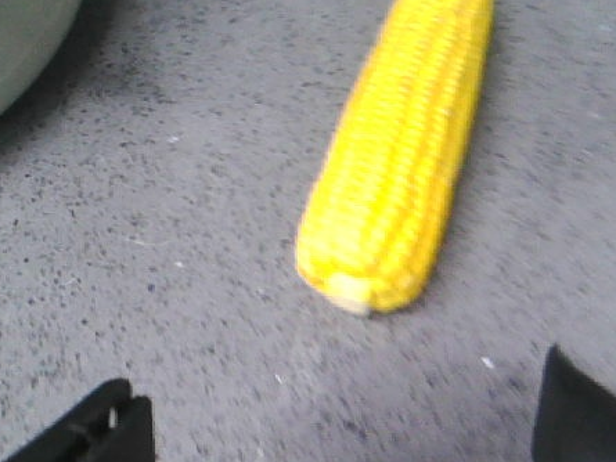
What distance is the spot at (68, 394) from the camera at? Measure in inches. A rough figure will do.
approx. 10 in
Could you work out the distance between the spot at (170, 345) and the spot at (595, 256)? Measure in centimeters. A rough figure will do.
approx. 17 cm
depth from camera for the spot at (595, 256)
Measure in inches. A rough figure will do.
approx. 11 in
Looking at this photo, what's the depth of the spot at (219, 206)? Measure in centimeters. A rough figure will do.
approx. 29 cm
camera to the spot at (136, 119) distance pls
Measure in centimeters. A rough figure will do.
approx. 31 cm
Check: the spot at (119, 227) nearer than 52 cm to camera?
yep
